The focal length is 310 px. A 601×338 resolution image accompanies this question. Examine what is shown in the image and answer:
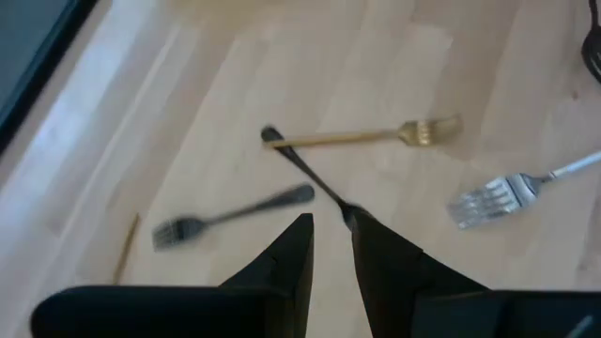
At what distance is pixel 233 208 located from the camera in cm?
30.4

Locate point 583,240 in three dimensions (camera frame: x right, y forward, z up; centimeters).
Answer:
(22.0, 23.6, -5.4)

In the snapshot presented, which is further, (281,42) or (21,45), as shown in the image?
(21,45)

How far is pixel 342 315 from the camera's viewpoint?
0.257m

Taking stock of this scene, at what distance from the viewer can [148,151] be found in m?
0.344

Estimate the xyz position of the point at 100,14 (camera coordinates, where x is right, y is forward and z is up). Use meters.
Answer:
(-0.285, 0.425, 0.223)

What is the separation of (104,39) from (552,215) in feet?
1.788

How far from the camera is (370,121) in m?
0.299

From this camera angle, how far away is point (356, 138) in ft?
0.971

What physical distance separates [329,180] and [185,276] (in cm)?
16.8

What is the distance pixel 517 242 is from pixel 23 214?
52.1 centimetres

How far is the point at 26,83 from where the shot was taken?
408 millimetres

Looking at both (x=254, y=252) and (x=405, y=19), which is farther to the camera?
(x=405, y=19)

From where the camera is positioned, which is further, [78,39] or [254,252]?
[78,39]

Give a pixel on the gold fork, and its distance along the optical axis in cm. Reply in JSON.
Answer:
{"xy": [376, 137], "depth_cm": 29.3}

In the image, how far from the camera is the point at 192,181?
1.057 feet

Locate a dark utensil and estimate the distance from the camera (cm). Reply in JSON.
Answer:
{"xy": [310, 174], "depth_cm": 29.6}

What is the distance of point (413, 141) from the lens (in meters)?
0.283

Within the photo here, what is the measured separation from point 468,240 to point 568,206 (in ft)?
0.275
